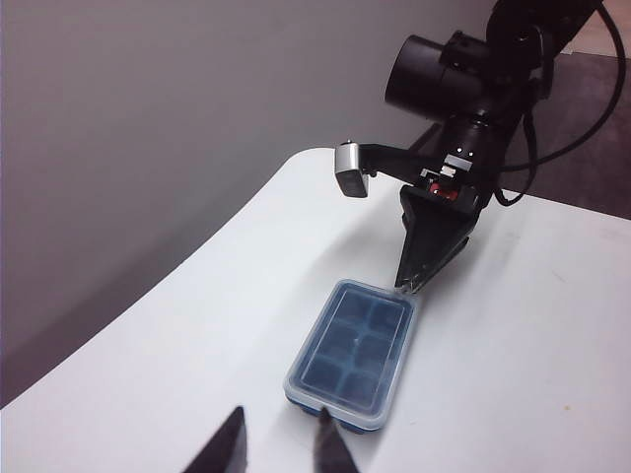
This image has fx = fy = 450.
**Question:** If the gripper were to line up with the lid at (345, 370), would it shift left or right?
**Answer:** With the gripper as reference, the lid at (345, 370) sits to the right.

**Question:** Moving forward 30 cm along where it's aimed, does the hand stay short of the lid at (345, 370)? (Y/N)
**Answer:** N

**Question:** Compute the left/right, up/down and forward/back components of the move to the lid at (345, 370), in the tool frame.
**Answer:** The hand-frame displacement from the fingertips to the lid at (345, 370) is 2.2 cm to the right, 14.7 cm down and 15.9 cm forward.

